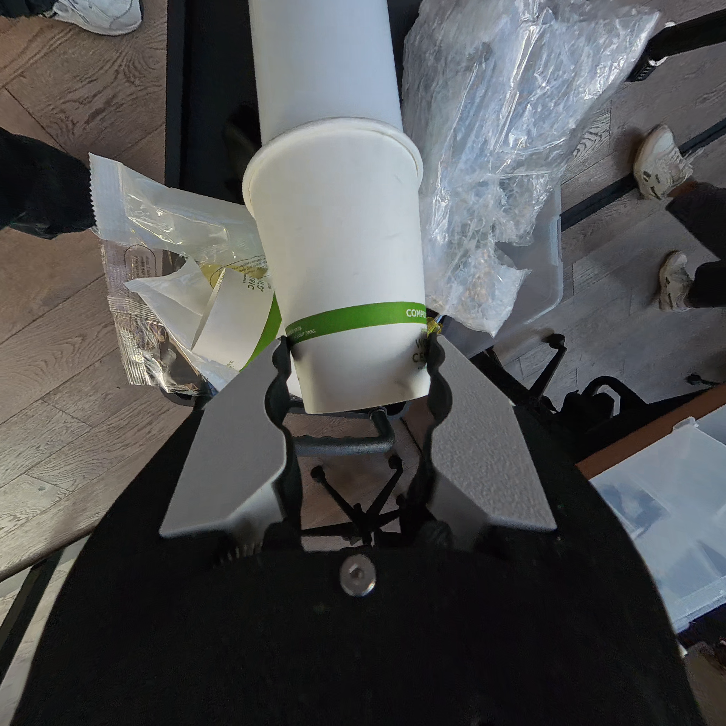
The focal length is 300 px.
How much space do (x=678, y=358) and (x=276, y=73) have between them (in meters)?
2.64

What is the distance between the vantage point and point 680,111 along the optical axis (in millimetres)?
1016

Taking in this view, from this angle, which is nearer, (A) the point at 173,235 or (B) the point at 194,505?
(B) the point at 194,505

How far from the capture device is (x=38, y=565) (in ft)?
4.11

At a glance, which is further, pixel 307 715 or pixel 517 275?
pixel 517 275

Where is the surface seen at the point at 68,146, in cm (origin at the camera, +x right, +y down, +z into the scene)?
(-63.2, -46.3, 65.3)

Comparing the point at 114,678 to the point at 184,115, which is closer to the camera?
the point at 114,678

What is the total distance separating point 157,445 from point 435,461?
134.4 cm

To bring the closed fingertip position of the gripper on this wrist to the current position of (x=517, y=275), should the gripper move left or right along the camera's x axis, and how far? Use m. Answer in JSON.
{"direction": "right", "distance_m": 0.112}

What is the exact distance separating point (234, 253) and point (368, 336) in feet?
0.51

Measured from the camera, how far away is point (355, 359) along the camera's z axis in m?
0.12

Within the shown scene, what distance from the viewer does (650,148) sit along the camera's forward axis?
1.00 m

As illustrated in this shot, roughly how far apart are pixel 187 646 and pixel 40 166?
2.511 feet

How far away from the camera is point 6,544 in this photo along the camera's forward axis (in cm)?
118.1

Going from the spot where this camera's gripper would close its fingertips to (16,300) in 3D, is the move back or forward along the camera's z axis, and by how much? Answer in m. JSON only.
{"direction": "forward", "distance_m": 0.619}

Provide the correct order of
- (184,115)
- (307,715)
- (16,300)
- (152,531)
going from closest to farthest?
(307,715), (152,531), (184,115), (16,300)

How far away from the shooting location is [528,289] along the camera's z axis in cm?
92.8

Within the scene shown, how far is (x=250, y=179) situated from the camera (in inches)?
5.25

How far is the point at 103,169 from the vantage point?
18.2cm

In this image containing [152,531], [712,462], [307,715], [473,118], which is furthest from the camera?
[712,462]

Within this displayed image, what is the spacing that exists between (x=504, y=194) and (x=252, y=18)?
17.8 cm

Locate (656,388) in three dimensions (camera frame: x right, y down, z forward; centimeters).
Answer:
(192.0, 16.5, 199.4)

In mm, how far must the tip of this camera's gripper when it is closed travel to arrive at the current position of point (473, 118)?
141

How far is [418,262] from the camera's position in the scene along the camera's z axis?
0.14m

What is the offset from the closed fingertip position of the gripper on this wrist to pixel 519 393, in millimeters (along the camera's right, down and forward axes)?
(394, 90, 611)

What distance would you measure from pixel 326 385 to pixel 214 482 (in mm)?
62

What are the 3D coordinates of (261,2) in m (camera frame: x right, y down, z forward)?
(-0.043, -0.152, 0.128)
